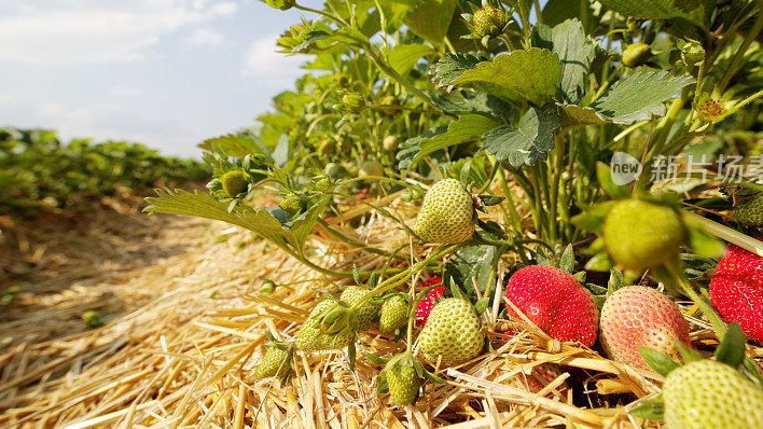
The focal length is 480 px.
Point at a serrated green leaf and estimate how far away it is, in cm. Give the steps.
Position in the image: (221, 213)
Opposite edges: (147, 197), (296, 238)
Apparent size = √((296 − 147)² + (238 − 197)²) = 155 px
Physical size ≈ 6.7 cm
Distance from the camera = focal length × physical size / apparent size = 480 × 6.7 / 155 = 20.7 cm
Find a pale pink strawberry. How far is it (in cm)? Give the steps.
Position in the image: (641, 324)
Opposite edges: (600, 320), (688, 330)
Apparent size = √((688 − 600)² + (330 − 320)²) = 89 px
Physical size ≈ 3.1 cm
Distance from the camera = focal length × physical size / apparent size = 480 × 3.1 / 89 = 16.7 cm
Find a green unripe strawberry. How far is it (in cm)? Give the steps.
Position in the image: (642, 234)
Opposite edges: (601, 230), (684, 238)
Apparent size = √((684 − 601)² + (238 − 230)²) = 83 px
Physical size ≈ 2.1 cm
Distance from the camera = focal length × physical size / apparent size = 480 × 2.1 / 83 = 12.1 cm
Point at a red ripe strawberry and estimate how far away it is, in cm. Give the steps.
Position in the image: (554, 303)
Opposite edges: (514, 274), (596, 333)
Apparent size = √((596 − 514)² + (333 − 274)²) = 101 px
Physical size ≈ 3.8 cm
Distance from the camera = focal length × physical size / apparent size = 480 × 3.8 / 101 = 18.1 cm
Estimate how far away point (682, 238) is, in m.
0.12
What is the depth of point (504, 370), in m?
0.18
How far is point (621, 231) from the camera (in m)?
0.12
